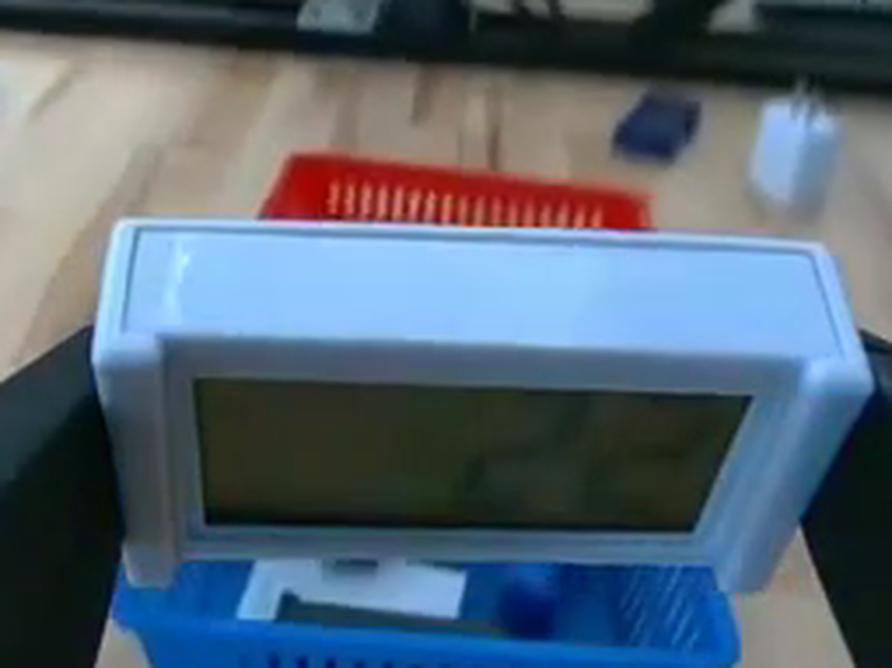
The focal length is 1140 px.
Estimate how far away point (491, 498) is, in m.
0.098
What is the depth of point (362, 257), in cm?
9.0
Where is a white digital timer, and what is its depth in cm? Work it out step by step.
Position in the image: (470, 396)
Endpoints: (102, 401), (857, 410)
Size in pixels = sqrt((857 - 102)^2 + (410 - 401)^2) = 755 px
Physical size: about 5.9 cm
Depth = focal length * physical size / size in pixels = 1140 * 5.9 / 755 = 8.9 cm
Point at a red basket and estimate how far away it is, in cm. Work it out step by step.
Position in the image: (344, 190)
Endpoints: (275, 185), (645, 199)
Size in pixels = sqrt((645 - 275)^2 + (199 - 185)^2) = 370 px
Physical size: about 15.3 cm
Depth = focal length * physical size / size in pixels = 1140 * 15.3 / 370 = 47.1 cm
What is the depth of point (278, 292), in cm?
8.8
